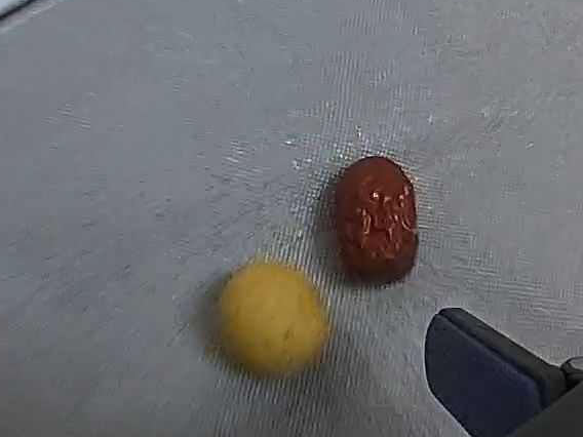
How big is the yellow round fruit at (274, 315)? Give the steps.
Physical span ≈ 2.7 cm
Edge pixels: (274, 262), (274, 374)
Apparent span = 374 - 262 = 112 px
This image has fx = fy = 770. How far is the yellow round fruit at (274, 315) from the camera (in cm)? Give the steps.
Depth = focal length * physical span / apparent span = 770 * 2.7 / 112 = 18.6 cm
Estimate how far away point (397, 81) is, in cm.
21.7
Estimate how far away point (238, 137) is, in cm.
21.3
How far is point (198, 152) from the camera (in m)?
0.213
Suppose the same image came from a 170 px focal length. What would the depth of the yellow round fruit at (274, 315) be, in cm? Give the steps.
Depth = focal length * physical span / apparent span = 170 * 2.7 / 112 = 4.1 cm
